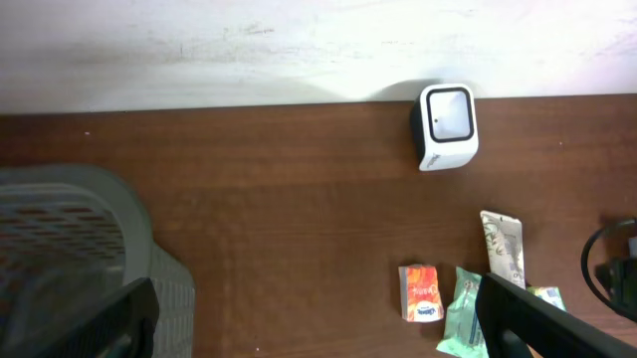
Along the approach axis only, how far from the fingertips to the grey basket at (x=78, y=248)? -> 239 millimeters
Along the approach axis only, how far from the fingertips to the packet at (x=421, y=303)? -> 264 millimeters
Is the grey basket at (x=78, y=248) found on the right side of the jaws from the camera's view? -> no
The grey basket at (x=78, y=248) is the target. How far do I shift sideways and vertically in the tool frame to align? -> left: 290 millimeters, down: 173 millimeters
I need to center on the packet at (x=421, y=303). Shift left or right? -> right
